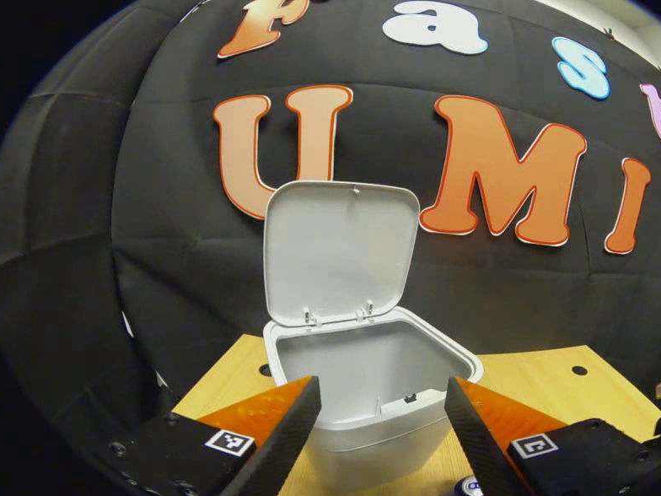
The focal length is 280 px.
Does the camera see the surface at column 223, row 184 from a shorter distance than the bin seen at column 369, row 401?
No.

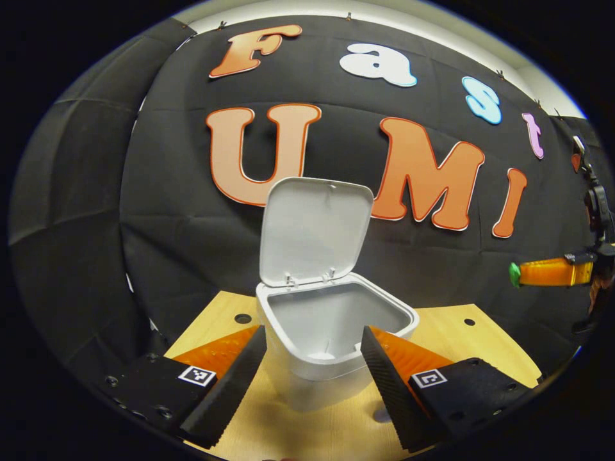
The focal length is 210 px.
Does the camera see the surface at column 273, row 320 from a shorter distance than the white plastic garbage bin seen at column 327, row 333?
Yes.

